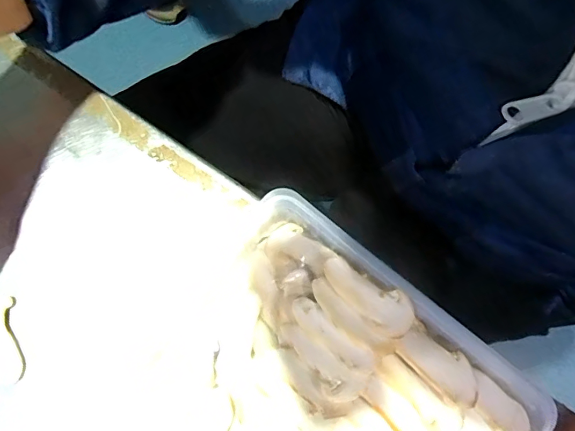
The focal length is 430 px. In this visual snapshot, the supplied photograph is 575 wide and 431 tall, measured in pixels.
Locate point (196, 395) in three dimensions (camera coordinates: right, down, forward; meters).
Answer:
(-0.052, 0.103, 0.244)

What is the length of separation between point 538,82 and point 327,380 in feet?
0.572

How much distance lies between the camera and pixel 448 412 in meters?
0.237

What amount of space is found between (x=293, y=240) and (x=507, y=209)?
12.1 cm

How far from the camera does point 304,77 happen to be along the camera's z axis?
1.391 feet

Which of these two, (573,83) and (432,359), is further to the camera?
(432,359)

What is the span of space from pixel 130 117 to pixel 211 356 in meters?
0.172

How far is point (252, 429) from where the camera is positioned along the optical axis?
0.234 metres

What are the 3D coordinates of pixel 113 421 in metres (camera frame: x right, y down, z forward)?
(-0.106, 0.125, 0.258)

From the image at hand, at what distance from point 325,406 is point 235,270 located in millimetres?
92

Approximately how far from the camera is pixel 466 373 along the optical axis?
250mm

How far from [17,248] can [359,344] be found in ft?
0.722

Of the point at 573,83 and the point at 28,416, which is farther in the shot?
the point at 28,416

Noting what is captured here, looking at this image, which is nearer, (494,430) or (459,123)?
(459,123)

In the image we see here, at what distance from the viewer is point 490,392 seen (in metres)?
0.254

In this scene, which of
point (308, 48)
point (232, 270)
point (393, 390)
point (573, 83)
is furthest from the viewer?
point (308, 48)

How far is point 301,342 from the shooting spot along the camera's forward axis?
0.819 ft

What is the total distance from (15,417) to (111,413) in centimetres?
5.6

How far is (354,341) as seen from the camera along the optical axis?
241mm

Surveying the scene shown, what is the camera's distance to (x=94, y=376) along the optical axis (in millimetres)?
261

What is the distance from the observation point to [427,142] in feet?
0.832

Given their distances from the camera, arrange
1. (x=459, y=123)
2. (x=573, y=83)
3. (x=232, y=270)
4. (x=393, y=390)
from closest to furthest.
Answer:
1. (x=573, y=83)
2. (x=459, y=123)
3. (x=393, y=390)
4. (x=232, y=270)

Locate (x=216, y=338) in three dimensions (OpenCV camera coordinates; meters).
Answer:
(-0.042, 0.073, 0.253)
